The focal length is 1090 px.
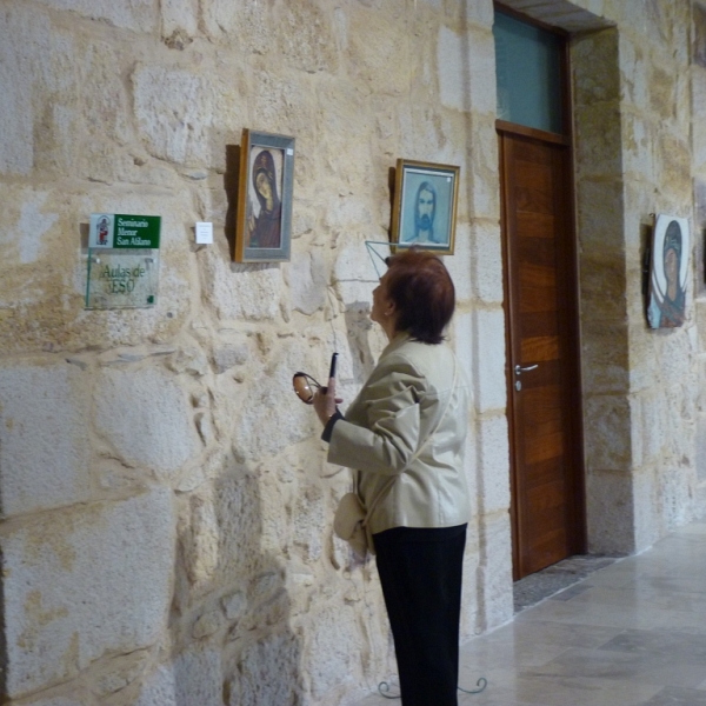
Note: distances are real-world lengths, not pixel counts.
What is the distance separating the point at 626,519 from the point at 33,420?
352 centimetres

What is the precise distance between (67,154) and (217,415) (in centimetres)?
79

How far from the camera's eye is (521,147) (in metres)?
4.95

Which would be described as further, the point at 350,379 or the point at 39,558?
the point at 350,379

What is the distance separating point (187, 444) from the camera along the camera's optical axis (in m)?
2.80

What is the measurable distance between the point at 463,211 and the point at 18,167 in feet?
6.41

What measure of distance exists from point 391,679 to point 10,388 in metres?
1.75

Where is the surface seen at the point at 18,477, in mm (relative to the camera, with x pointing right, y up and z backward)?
(-724, -268, -2363)

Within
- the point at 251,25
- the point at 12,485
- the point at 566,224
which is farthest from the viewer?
the point at 566,224

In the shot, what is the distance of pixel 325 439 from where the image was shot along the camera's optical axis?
2.61m

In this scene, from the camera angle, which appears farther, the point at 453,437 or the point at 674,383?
the point at 674,383

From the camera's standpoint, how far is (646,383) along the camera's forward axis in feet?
17.7

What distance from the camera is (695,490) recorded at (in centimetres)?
600

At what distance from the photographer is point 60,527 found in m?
2.44

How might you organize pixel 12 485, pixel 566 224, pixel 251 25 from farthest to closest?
pixel 566 224, pixel 251 25, pixel 12 485

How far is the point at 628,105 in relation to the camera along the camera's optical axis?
5.29m

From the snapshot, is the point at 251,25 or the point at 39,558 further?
the point at 251,25

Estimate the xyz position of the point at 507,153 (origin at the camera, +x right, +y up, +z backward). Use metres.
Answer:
(0.68, 0.88, -4.82)

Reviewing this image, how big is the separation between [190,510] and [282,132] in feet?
3.66

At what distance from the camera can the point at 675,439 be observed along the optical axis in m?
5.78

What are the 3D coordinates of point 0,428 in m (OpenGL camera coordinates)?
(-0.75, -0.16, -2.34)

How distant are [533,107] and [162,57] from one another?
2.68m

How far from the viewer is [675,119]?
594 centimetres
